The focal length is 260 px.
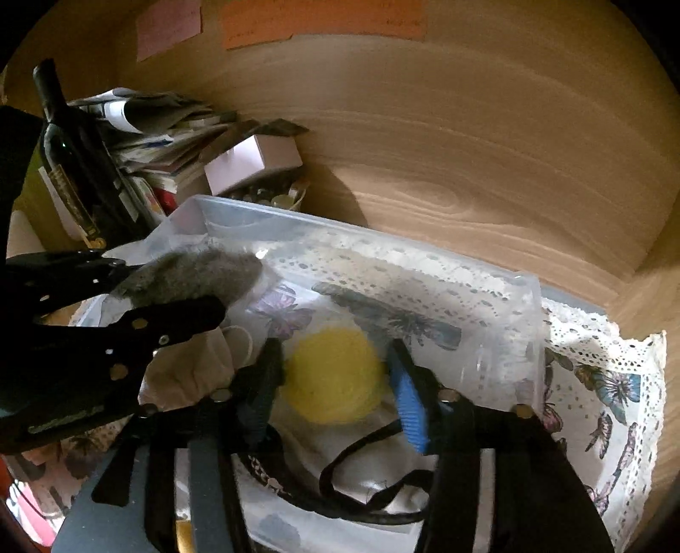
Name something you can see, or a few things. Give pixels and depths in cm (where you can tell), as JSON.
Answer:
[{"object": "dark wine bottle", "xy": [72, 162]}, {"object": "clear plastic storage bin", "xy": [488, 272]}, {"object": "black strap", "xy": [328, 478], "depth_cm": 10.2}, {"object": "butterfly-print lace cloth", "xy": [603, 383]}, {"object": "small white box", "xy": [250, 162], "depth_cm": 20.3}]

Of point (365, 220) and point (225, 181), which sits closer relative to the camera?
point (225, 181)

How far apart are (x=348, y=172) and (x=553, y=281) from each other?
10.64 inches

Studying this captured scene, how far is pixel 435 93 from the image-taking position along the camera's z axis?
165mm

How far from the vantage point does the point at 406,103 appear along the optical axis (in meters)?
0.18

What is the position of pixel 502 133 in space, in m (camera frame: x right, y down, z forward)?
(0.144, -0.127, 0.163)

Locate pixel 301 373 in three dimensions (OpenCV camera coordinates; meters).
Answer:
(-0.015, 0.042, 0.117)

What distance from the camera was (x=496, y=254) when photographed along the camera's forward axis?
0.819 ft

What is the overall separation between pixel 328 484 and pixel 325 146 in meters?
0.28

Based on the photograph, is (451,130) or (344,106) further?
(344,106)

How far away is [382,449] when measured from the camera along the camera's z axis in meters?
0.10

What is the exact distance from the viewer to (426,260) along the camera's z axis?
0.488 feet

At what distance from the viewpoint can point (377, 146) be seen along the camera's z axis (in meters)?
0.22

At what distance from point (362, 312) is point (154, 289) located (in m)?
0.14

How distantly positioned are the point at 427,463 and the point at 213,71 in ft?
1.27

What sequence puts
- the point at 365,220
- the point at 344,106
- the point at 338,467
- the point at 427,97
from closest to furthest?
the point at 338,467 → the point at 427,97 → the point at 344,106 → the point at 365,220

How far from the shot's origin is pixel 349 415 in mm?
105

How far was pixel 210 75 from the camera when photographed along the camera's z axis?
20.9cm
